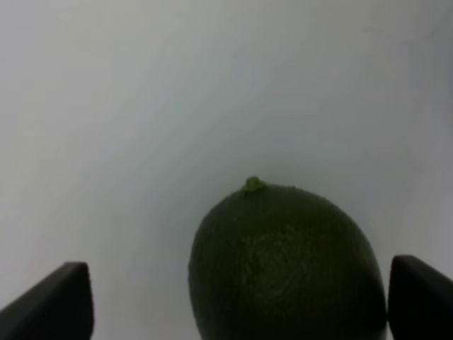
1. Please report the distance between the fingertips and the lime near <284, 263>. In cm, please. Number only.
2.1
